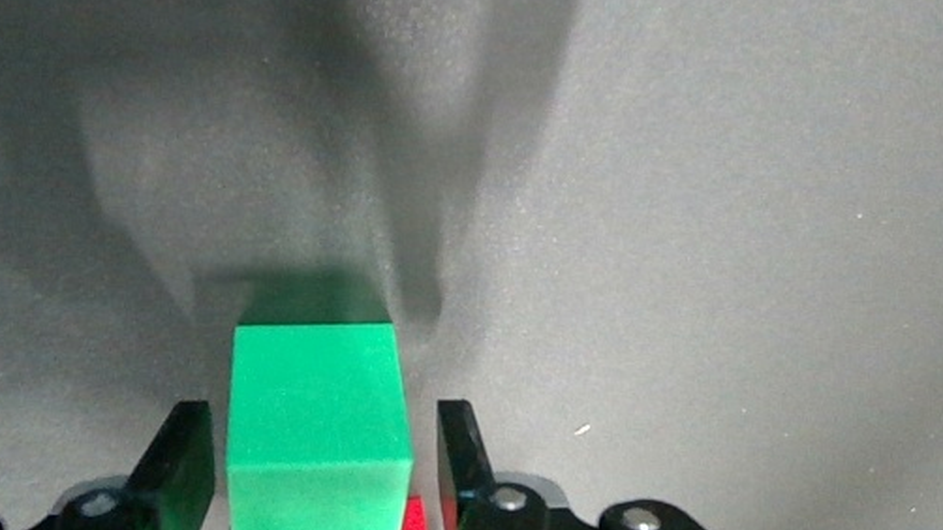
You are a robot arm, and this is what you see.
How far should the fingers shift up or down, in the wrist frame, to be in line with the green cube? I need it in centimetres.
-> Up 2.0 centimetres
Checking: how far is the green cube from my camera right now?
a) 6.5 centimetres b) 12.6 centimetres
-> b
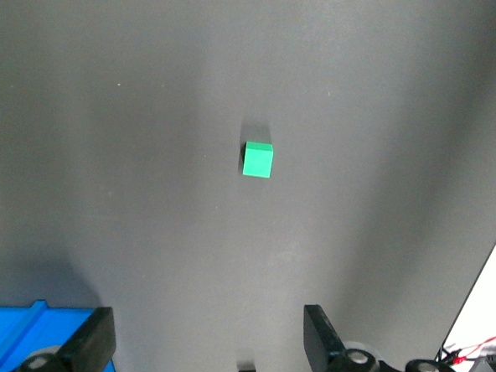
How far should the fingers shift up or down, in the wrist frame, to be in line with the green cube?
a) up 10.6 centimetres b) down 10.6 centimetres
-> a
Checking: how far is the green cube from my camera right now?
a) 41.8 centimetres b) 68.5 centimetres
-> a
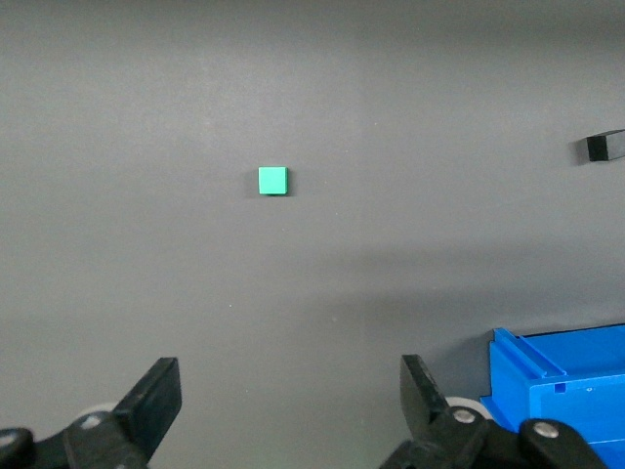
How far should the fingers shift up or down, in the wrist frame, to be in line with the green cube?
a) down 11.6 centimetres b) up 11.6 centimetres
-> b
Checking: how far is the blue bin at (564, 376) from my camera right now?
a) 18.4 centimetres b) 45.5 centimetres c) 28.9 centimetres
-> b
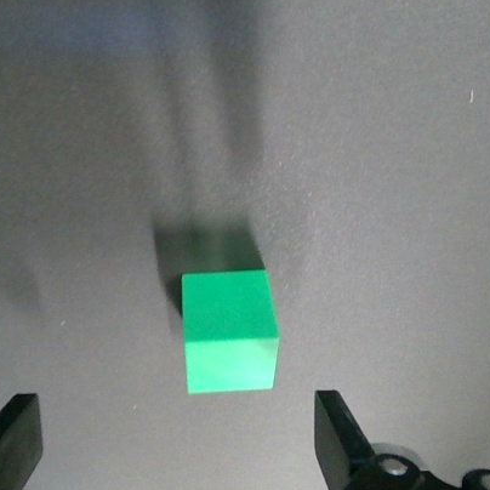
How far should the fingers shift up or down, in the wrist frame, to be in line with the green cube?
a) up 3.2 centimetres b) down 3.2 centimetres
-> a
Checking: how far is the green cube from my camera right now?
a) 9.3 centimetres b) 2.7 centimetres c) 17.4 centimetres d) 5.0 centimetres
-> c
